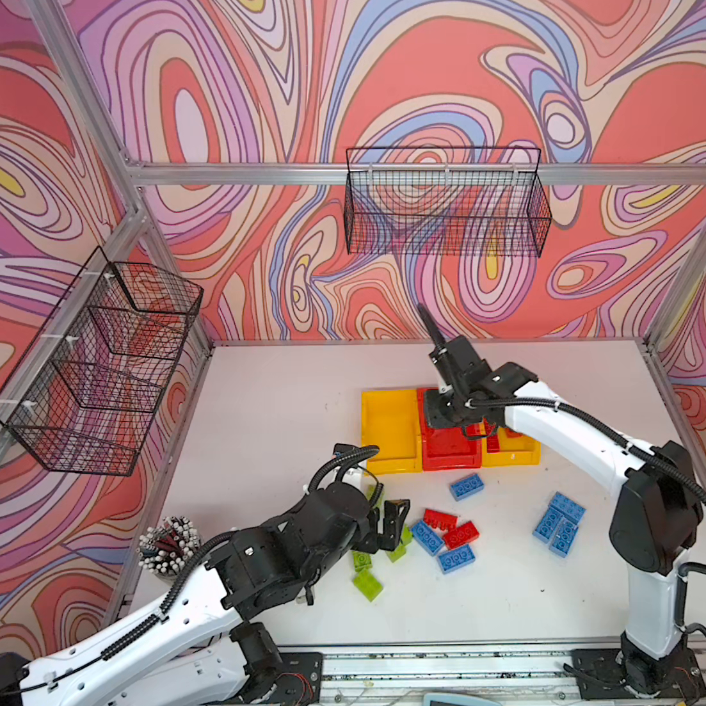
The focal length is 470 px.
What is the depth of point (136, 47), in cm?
78.1
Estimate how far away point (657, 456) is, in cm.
52.2
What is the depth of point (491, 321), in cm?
124.7
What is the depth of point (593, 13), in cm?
77.5
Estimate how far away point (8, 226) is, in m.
0.67
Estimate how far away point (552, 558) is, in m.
0.88
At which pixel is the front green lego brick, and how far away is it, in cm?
(371, 587), 82.6 cm
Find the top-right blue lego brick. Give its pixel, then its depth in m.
(562, 506), 0.926 m
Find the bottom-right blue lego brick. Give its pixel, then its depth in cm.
(562, 540), 88.3 cm
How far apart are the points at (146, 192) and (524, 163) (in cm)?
77.0
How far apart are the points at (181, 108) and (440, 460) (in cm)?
82.2
